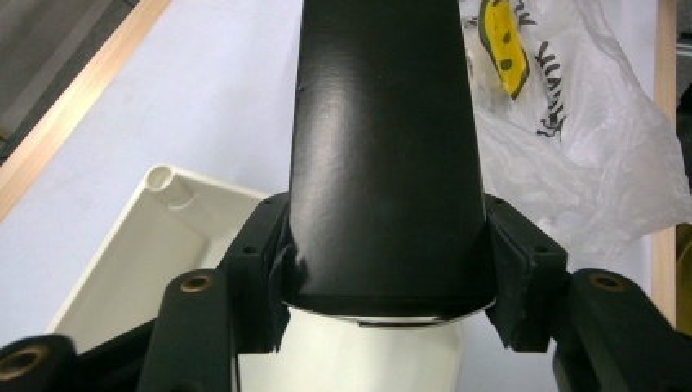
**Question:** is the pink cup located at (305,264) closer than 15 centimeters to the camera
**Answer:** no pink cup visible

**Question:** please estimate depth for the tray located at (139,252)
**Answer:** 22.1 centimeters

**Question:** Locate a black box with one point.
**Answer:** (384,147)

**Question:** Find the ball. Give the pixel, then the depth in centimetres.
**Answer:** not in view

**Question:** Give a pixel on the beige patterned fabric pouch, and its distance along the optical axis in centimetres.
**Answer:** no beige patterned fabric pouch in this image

